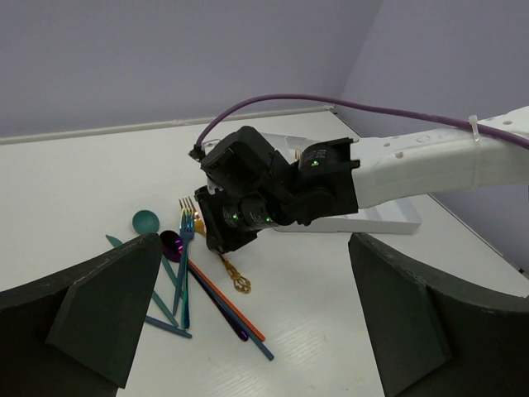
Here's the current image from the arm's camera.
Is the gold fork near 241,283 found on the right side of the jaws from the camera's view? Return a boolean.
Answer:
false
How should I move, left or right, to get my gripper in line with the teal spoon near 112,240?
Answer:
left
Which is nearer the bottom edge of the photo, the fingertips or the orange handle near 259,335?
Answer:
the orange handle near 259,335
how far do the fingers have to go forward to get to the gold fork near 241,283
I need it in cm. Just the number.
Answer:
13.7
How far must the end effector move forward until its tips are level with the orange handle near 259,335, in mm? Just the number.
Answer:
57
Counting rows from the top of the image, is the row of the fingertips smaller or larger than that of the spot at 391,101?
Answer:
larger
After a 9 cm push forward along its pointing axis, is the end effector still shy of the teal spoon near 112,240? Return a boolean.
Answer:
true
